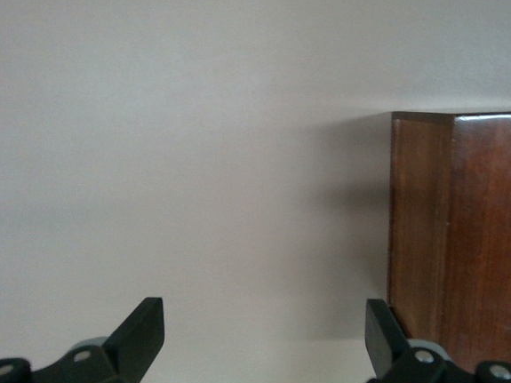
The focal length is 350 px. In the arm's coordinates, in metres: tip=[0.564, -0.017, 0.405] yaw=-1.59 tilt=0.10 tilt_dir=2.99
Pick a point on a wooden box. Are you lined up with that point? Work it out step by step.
Wooden box: at (477, 278)
Spot straight below the gripper: (283, 178)
Gap right in the image ≈ 0.216 m
Gap up in the image ≈ -0.080 m
Image right, in the arm's axes = (cos(yaw), sin(yaw)) = (cos(-1.59), sin(-1.59)) = (-0.019, -1.000)
Image up, in the arm's axes = (-sin(yaw), cos(yaw)) = (1.000, -0.019)
Move = gap right × image right + gap up × image up = 0.216 × (-0.019, -1.000) + (-0.080) × (1.000, -0.019) = (-0.084, -0.214) m
New position = tip + move = (0.564, -0.017) + (-0.084, -0.214) = (0.480, -0.231) m
Length of the move = √((-0.084)² + (-0.214)²) = 0.230 m
Lined up (within 0.02 m)? 0.230 ≥ 0.02, so no
